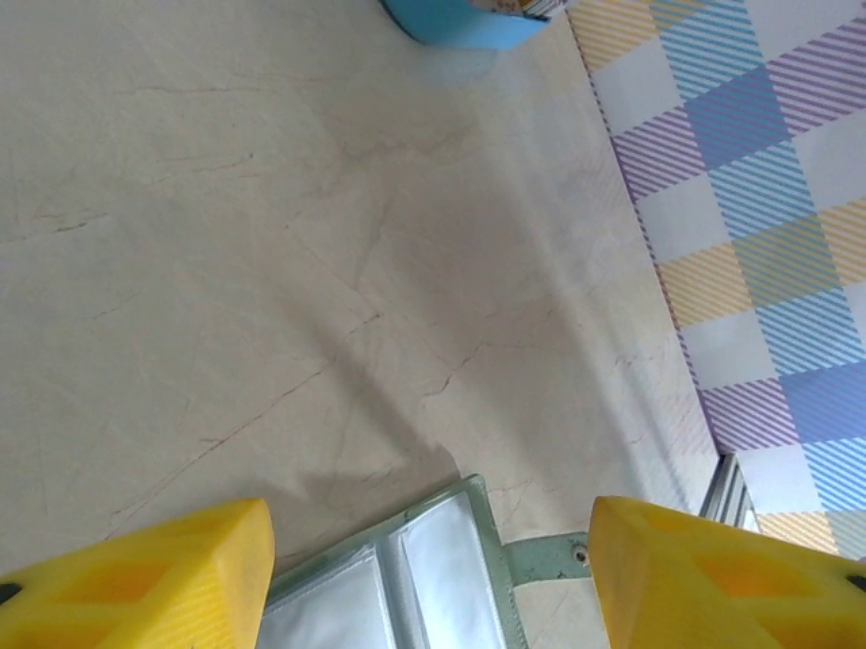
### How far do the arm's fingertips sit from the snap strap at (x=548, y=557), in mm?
approx 196 millimeters

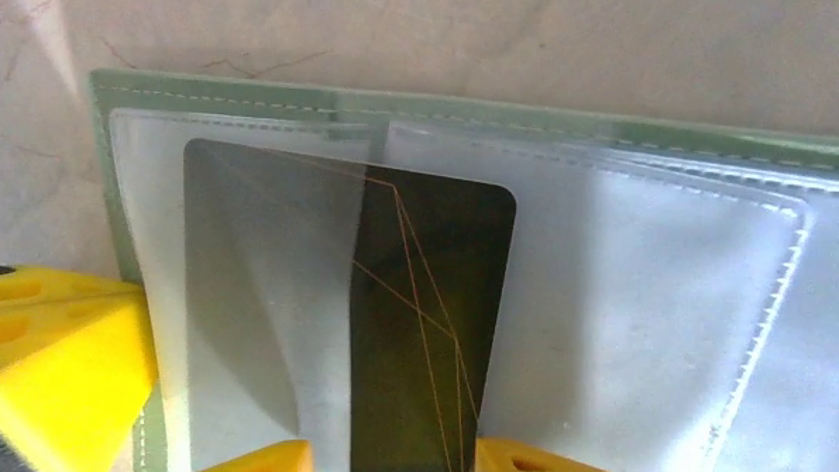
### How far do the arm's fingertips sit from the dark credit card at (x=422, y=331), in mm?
approx 24 millimeters

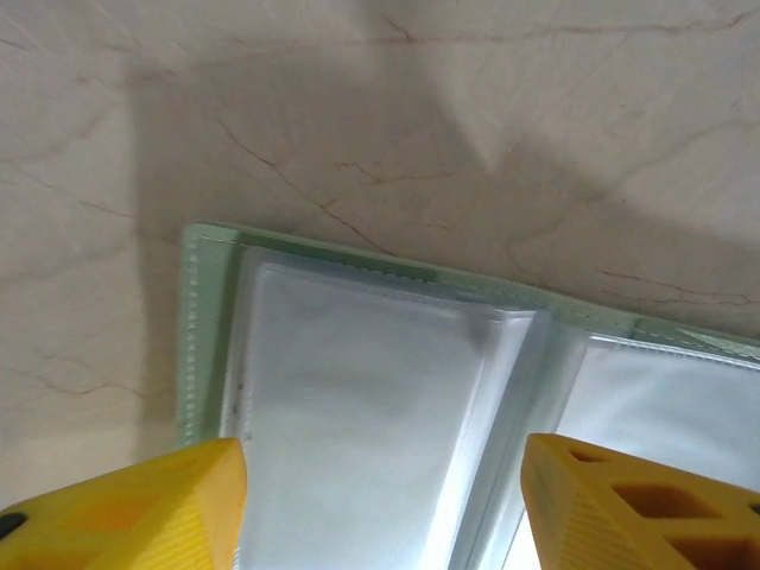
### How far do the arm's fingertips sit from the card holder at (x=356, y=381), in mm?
approx 20 millimeters

